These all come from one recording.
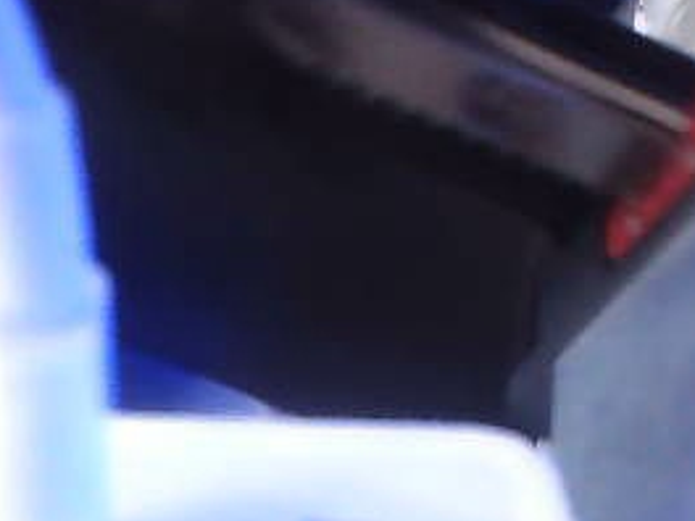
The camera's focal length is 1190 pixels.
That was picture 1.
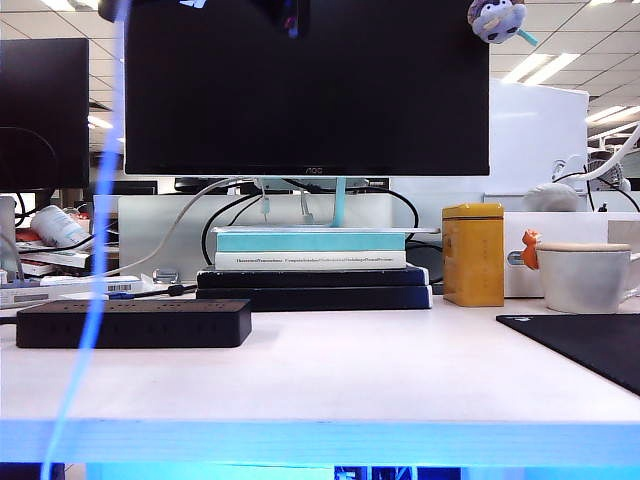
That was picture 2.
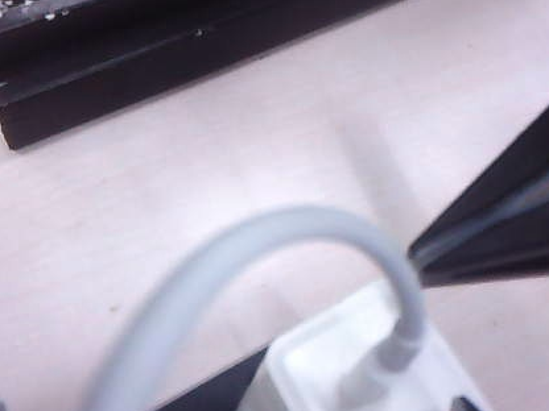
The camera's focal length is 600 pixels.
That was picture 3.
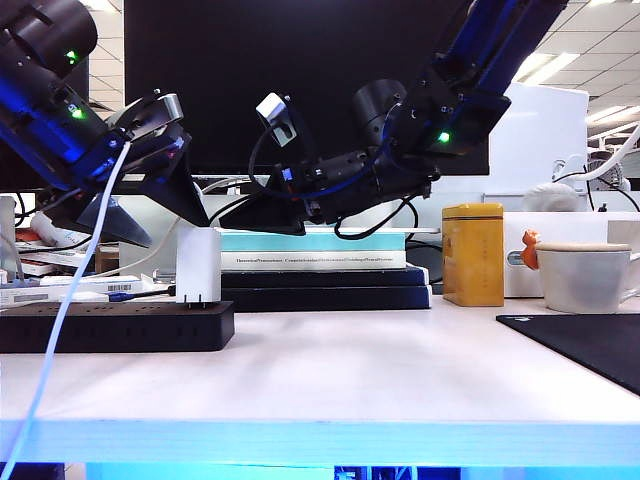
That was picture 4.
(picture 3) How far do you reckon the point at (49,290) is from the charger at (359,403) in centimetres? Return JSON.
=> {"value_cm": 12.8}
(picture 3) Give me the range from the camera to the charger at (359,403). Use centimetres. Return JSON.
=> {"value_cm": 10.6}
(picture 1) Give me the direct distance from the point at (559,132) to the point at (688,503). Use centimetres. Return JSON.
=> {"value_cm": 5.7}
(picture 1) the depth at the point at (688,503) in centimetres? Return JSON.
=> {"value_cm": 8.2}
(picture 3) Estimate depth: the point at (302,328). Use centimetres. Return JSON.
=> {"value_cm": 11.2}
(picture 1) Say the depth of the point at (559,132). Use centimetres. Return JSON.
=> {"value_cm": 13.0}
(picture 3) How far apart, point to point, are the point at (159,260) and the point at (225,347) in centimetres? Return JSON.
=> {"value_cm": 3.7}
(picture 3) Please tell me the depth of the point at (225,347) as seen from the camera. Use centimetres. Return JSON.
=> {"value_cm": 20.6}
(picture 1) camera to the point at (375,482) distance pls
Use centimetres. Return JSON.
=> {"value_cm": 7.5}
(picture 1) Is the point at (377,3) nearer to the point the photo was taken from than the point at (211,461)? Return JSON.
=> {"value": false}
